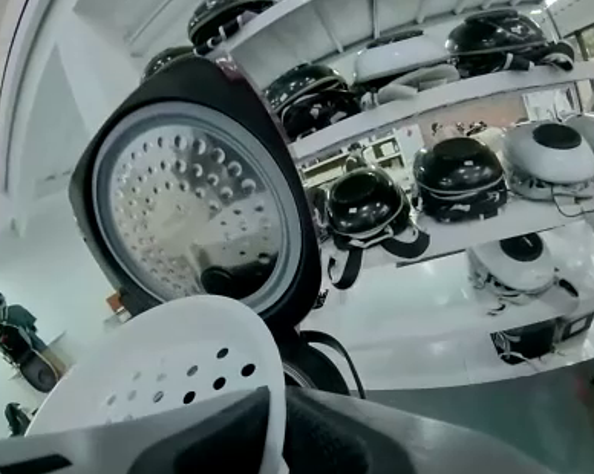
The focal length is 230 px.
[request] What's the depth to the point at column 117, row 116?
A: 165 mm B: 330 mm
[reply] A
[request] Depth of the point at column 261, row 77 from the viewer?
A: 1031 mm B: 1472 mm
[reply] A
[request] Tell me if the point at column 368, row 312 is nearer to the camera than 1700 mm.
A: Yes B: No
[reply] A
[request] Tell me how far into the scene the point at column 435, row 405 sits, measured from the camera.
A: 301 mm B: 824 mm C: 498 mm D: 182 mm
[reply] B
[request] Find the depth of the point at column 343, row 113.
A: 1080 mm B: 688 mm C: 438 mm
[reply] B
